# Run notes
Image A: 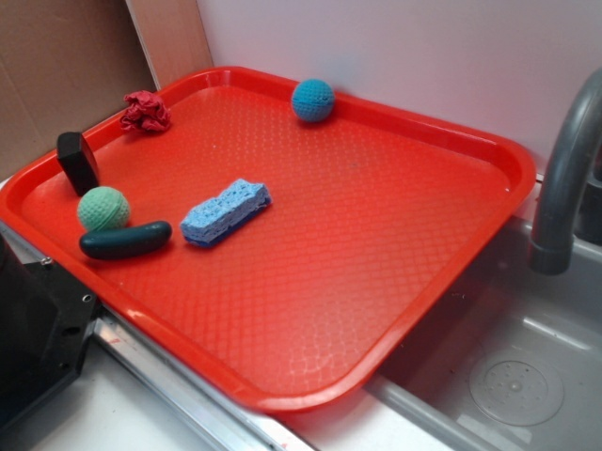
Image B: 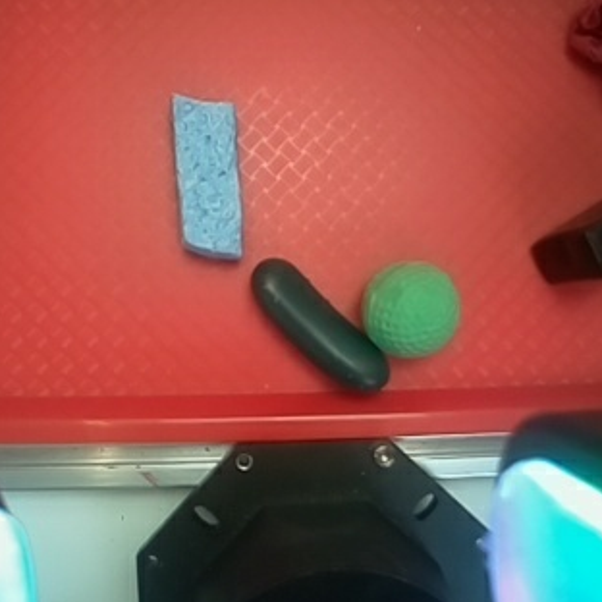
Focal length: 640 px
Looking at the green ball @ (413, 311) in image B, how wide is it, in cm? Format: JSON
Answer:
{"answer_cm": 4.0}
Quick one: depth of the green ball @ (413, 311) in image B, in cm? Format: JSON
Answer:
{"answer_cm": 25.8}
